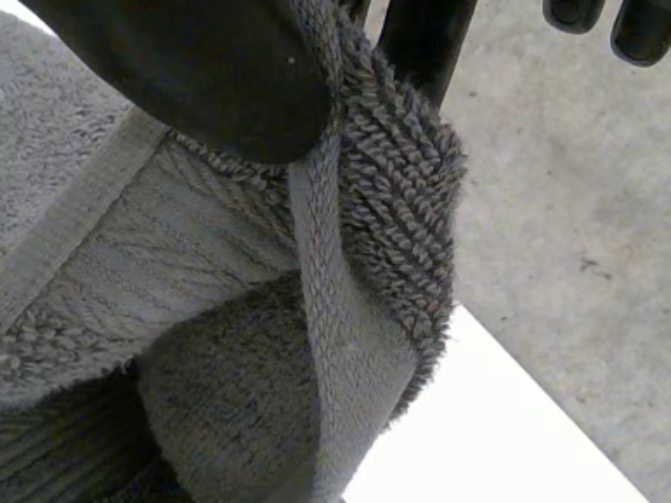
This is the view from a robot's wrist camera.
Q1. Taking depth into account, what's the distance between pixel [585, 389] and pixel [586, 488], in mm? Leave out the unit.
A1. 98

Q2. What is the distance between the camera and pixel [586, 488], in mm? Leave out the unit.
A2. 520

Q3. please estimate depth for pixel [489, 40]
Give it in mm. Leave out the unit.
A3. 580

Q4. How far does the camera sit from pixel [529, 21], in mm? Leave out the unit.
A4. 565

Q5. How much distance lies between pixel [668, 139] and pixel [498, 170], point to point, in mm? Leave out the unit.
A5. 141

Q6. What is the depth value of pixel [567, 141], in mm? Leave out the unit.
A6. 568

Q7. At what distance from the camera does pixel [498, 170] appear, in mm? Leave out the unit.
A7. 593

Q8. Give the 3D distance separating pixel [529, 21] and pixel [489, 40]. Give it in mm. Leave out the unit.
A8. 37

